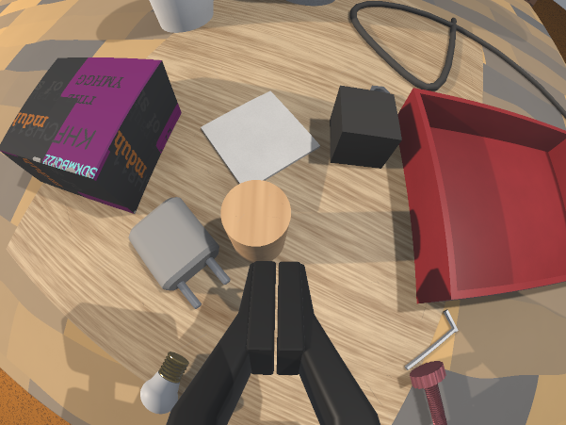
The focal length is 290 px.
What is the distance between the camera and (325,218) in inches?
6.36

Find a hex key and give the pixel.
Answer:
[436,343]

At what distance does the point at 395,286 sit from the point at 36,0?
617 mm

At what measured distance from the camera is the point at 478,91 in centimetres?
20.9

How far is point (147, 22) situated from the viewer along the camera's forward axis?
0.219 meters

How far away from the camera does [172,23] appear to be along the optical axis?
20.0 centimetres

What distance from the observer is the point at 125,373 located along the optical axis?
0.126m

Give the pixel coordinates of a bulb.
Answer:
[164,384]

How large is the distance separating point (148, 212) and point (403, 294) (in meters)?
0.153

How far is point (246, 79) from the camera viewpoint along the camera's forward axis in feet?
0.633

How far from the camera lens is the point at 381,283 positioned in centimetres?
15.1

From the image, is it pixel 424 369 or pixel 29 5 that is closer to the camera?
pixel 424 369

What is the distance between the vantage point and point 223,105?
184mm

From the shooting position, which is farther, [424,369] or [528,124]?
[528,124]

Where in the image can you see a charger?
[175,247]

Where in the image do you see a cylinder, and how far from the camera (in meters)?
[256,220], 0.114 meters

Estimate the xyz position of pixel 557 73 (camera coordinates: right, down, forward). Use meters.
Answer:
(0.399, -0.197, 0.251)

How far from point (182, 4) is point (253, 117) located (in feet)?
0.401

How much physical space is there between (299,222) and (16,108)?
0.283 meters

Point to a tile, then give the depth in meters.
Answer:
(259, 138), 0.174 meters

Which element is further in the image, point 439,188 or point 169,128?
point 169,128

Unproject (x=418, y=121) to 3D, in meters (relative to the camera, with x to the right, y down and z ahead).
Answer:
(0.079, -0.053, 0.152)

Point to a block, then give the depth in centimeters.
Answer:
[363,127], 14.4 centimeters
